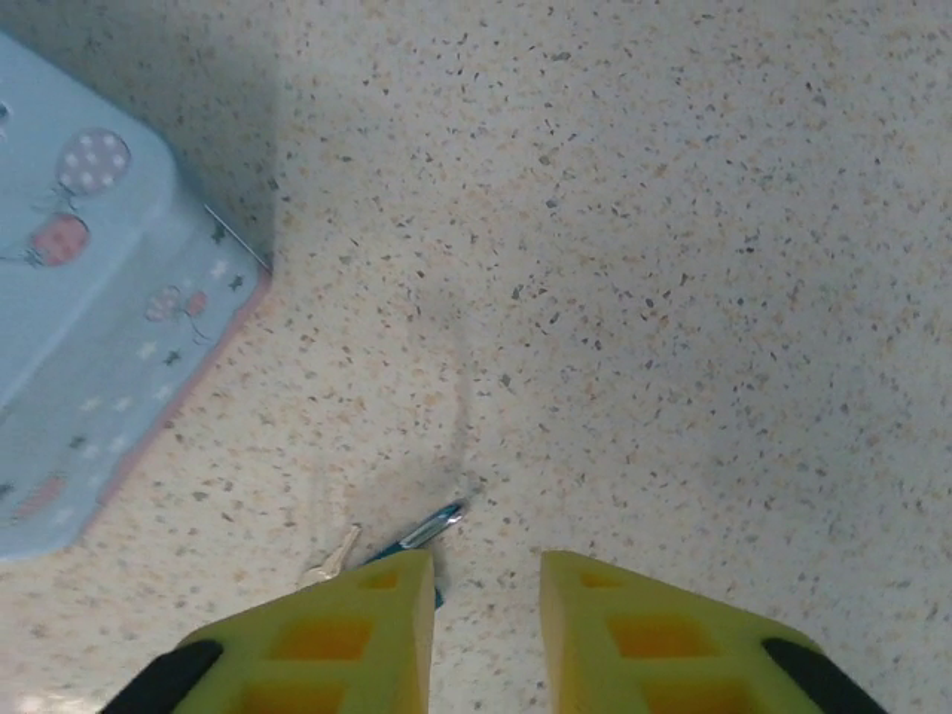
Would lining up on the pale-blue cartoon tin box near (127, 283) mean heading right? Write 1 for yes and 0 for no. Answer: 0
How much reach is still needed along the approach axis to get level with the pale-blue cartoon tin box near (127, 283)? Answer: 6.0 centimeters.
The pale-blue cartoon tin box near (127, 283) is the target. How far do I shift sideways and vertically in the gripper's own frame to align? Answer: 8.3 centimeters left, 2.9 centimeters up.
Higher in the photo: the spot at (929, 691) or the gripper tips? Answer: The gripper tips.
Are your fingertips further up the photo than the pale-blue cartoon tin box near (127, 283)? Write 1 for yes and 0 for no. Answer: 0.
